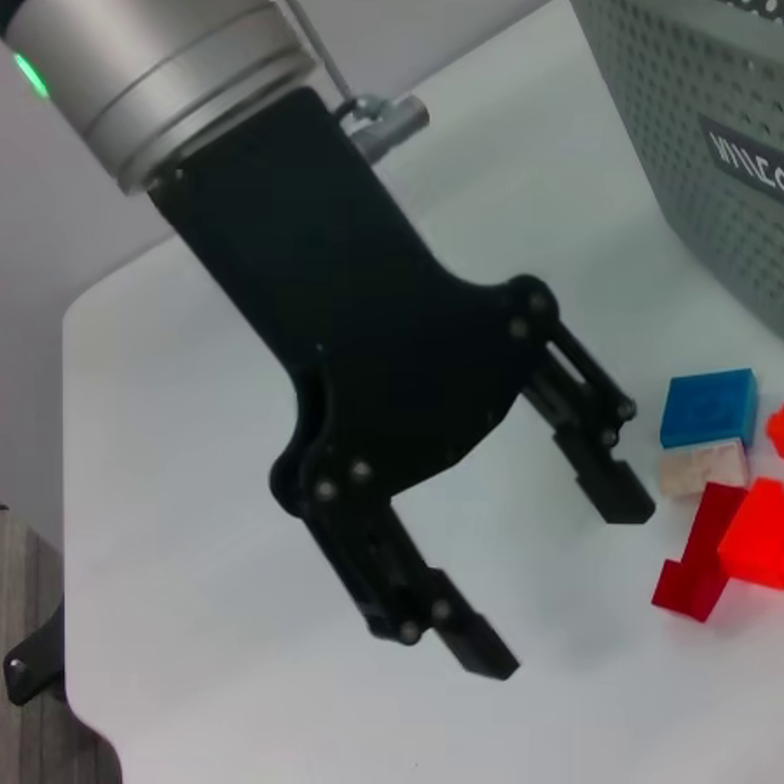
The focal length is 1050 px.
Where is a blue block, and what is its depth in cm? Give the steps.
Pixel: (711, 407)
Edge pixels: (665, 409), (756, 407)
Span in the image = sqrt((756 - 665)**2 + (409 - 407)**2) = 91 px
True span ~ 3.3 cm
Depth = focal length * true span / span in the image = 1050 * 3.3 / 91 = 38.1 cm
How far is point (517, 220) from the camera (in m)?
0.556
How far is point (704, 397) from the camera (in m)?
0.396
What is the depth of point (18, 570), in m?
1.799
